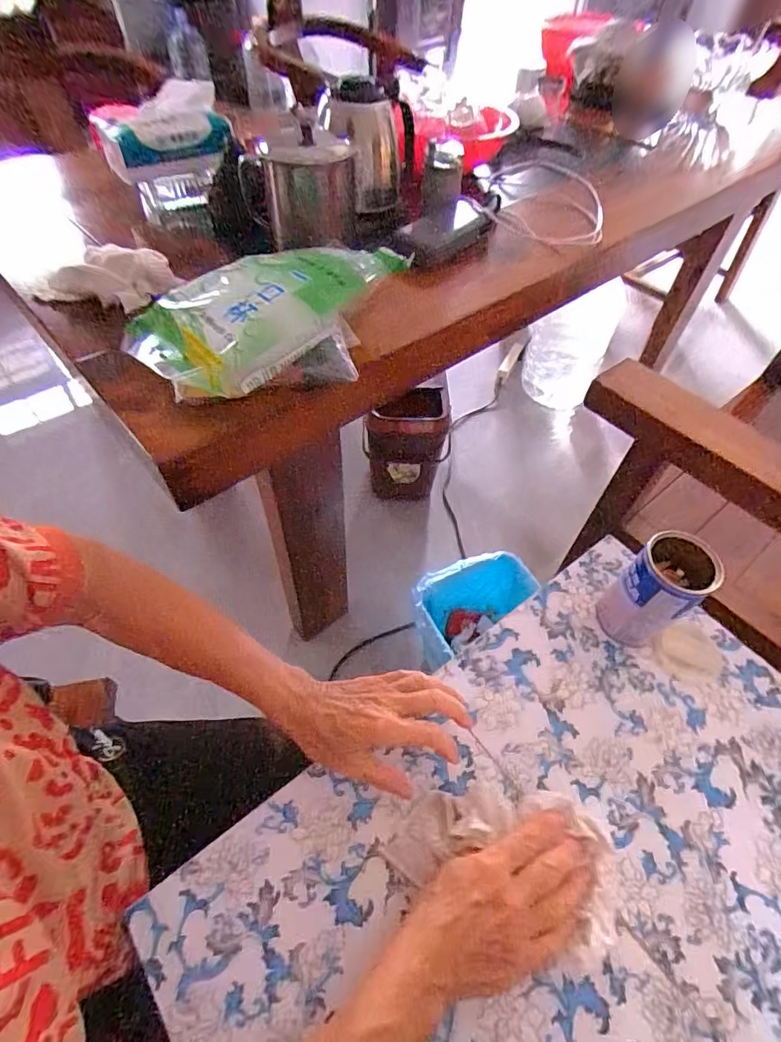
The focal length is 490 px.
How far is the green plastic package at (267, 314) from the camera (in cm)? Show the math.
Opposite edges: (134, 316), (408, 270)
True size ≈ 26.5 cm
Size in the image = √((408 - 134)² + (316 - 270)²) = 278 px
Distance from the camera = focal length × true size / size in the image = 490 × 26.5 / 278 = 46.7 cm
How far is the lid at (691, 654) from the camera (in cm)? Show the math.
Opposite edges: (652, 653), (721, 653)
True size ≈ 7.1 cm
Size in the image = 721 - 652 = 69 px
Distance from the camera = focal length × true size / size in the image = 490 × 7.1 / 69 = 50.4 cm
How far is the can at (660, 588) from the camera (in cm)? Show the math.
Opposite edges: (601, 629), (706, 546)
True size ≈ 12.9 cm
Size in the image = √((706 - 601)² + (629 - 546)²) = 134 px
Distance from the camera = focal length × true size / size in the image = 490 × 12.9 / 134 = 47.2 cm
